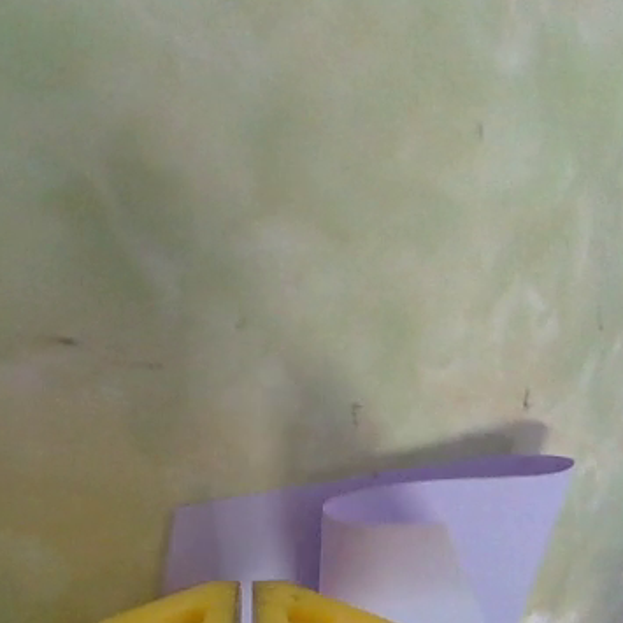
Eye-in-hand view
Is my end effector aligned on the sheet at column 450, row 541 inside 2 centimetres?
no

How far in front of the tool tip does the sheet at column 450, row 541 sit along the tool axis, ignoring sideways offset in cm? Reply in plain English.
Estimated 2.5 centimetres.

